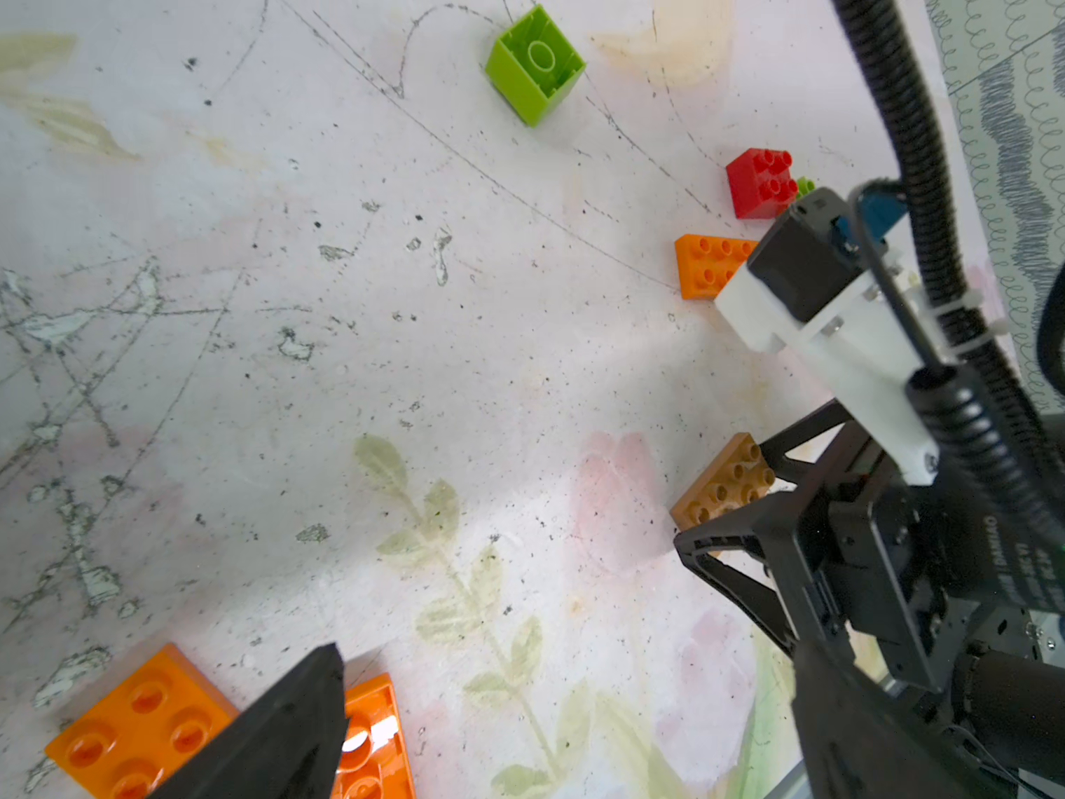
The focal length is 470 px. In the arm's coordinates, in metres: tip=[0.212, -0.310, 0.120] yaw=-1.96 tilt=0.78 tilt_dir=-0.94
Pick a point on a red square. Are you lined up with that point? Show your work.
Red square: pixel (758, 181)
Spot straight below the gripper: (449, 584)
Offset right in the image ≈ 0.164 m
Offset up in the image ≈ 0.200 m
Image right, in the arm's axes = (cos(yaw), sin(yaw)) = (cos(-1.96), sin(-1.96)) = (-0.379, -0.925)
Image up, in the arm's axes = (-sin(yaw), cos(yaw)) = (0.925, -0.379)
Move = offset right * image right + offset up * image up = 0.164 * (-0.379, -0.925) + 0.200 * (0.925, -0.379) = (0.123, -0.228) m
Goal = tip + move = (0.212, -0.310) + (0.123, -0.228) = (0.335, -0.538) m
Distance to move = sqrt(0.123^2 + (-0.228)^2) = 0.259 m
Lined up (within 0.02 m)? 0.259 >= 0.02, so no
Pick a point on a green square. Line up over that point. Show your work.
Green square: pixel (537, 64)
Spot straight below the gripper: (449, 584)
Offset right in the image ≈ 0.023 m
Offset up in the image ≈ 0.209 m
Image right, in the arm's axes = (cos(yaw), sin(yaw)) = (cos(-1.96), sin(-1.96)) = (-0.379, -0.925)
Image up, in the arm's axes = (-sin(yaw), cos(yaw)) = (0.925, -0.379)
Move = offset right * image right + offset up * image up = 0.023 * (-0.379, -0.925) + 0.209 * (0.925, -0.379) = (0.185, -0.100) m
Goal = tip + move = (0.212, -0.310) + (0.185, -0.100) = (0.397, -0.410) m
Distance to move = sqrt(0.185^2 + (-0.100)^2) = 0.210 m
Lined up to begin with (within 0.02 m)? 0.210 >= 0.02, so no
